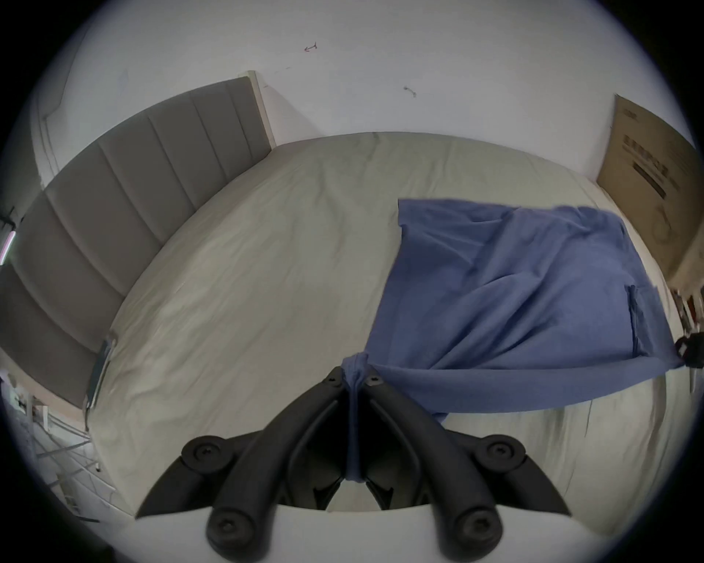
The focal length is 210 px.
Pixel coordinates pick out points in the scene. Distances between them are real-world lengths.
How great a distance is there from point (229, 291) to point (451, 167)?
0.479 meters

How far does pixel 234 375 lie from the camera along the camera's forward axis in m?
0.168

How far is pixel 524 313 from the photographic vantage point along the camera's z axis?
0.162 m

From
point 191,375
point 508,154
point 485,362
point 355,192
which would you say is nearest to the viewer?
point 485,362

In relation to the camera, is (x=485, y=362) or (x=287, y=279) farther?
(x=287, y=279)

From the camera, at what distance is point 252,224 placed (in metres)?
0.326

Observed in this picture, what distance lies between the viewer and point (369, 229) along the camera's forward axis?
269 mm

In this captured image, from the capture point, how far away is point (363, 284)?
0.214 m

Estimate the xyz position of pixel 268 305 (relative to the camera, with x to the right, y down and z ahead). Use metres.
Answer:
(-0.092, 0.025, 0.215)

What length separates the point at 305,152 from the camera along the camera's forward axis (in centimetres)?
56.4

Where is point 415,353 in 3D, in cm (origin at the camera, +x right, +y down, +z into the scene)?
(5.2, 5.8, 15.8)

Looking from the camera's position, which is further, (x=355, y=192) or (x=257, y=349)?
(x=355, y=192)

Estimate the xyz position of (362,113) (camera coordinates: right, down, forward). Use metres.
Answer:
(0.038, -0.625, 0.607)

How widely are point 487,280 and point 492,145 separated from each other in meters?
0.665

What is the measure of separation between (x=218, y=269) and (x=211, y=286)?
32mm

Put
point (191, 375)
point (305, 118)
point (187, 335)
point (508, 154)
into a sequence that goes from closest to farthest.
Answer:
point (191, 375)
point (187, 335)
point (508, 154)
point (305, 118)

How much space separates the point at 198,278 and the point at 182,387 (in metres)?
0.167

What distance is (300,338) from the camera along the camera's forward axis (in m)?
0.186

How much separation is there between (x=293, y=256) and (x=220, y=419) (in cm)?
20.4

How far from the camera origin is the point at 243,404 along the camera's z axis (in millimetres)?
151

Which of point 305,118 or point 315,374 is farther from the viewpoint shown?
point 305,118

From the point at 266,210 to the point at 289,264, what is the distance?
0.169 metres

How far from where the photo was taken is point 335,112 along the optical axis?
0.619 meters
